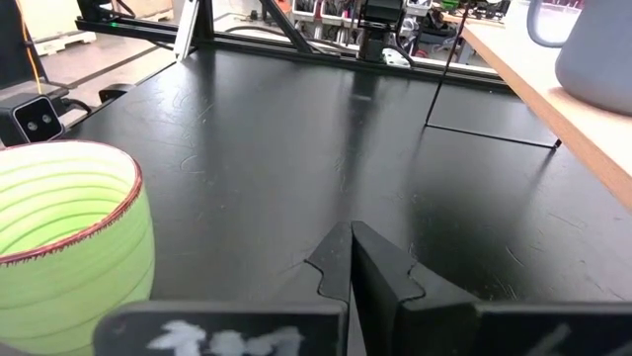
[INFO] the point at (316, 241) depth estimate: 28.3 centimetres.
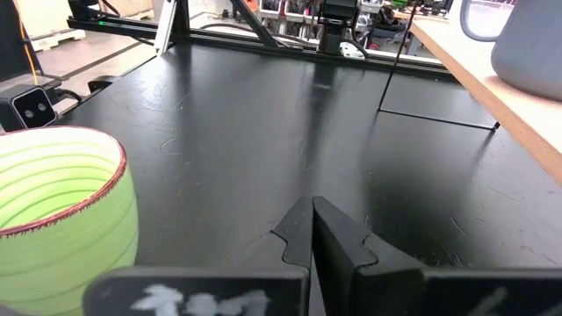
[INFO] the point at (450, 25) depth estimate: 35.2 centimetres.
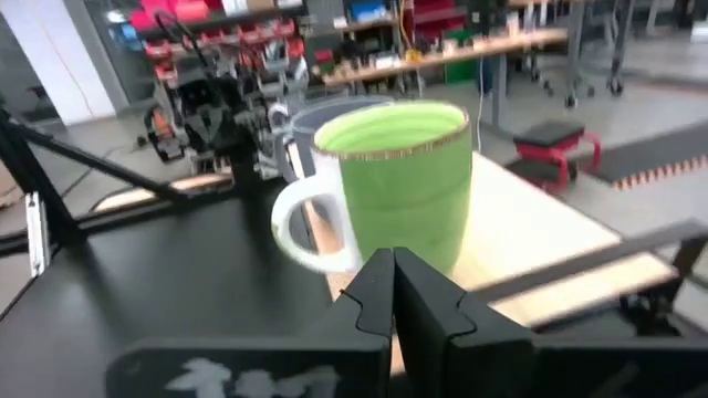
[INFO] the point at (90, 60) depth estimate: 425.9 centimetres.
